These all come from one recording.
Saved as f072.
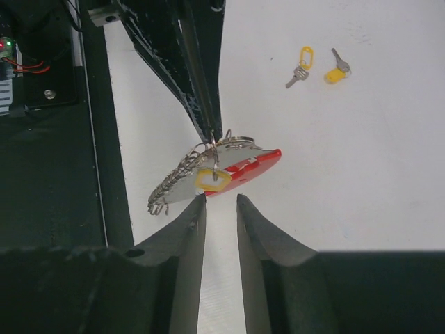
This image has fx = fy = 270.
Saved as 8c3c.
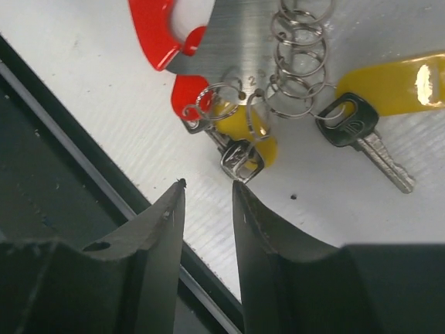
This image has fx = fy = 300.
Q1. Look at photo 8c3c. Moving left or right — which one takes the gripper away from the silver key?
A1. left

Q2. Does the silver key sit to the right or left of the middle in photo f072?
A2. right

